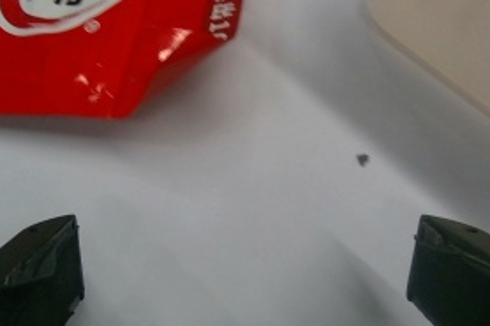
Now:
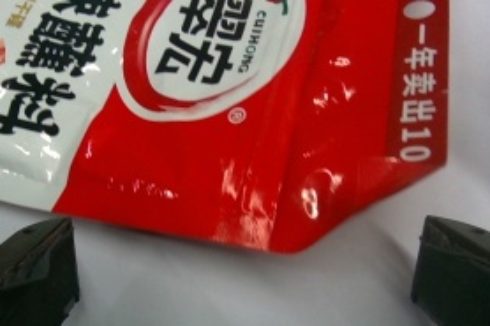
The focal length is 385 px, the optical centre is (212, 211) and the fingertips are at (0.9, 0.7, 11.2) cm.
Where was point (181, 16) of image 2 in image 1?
out of view
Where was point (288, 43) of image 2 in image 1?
out of view
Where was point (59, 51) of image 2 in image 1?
out of view
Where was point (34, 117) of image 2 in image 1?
out of view
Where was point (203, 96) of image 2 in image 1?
[66, 13]
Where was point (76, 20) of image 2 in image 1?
out of view
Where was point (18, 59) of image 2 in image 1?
out of view
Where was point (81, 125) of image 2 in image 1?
out of view
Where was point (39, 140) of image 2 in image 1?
out of view
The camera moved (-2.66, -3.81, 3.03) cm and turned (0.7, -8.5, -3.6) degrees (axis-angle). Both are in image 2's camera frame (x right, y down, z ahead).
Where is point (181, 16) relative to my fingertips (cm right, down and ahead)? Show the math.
Same point in image 1: out of view, so can't triangulate
Depth ~ 13.6 cm
Right of the camera = (x - centre x) * depth / focal length = (181 - 212) * 13.6 / 385 = -1.1 cm
Down from the camera = (y - centre y) * depth / focal length = (16 - 211) * 13.6 / 385 = -6.9 cm
From the fingertips = (right, down, depth) - fingertips = (-1.1, -6.9, 13.6) - (0.9, 0.7, 11.2) = (-2.0, -7.6, 2.4) cm
Is that point where the fingertips would close? no
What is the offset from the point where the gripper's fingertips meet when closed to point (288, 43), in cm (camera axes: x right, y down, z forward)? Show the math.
Same point in image 1: out of view, so can't triangulate
Depth ~ 12.4 cm
Right of the camera = (x - centre x) * depth / focal length = (288 - 212) * 12.4 / 385 = 2.4 cm
Down from the camera = (y - centre y) * depth / focal length = (43 - 211) * 12.4 / 385 = -5.4 cm
From the fingertips = (right, down, depth) - fingertips = (2.4, -5.4, 12.4) - (0.9, 0.7, 11.2) = (1.5, -6.1, 1.2) cm
Is that point where the fingertips would close? no
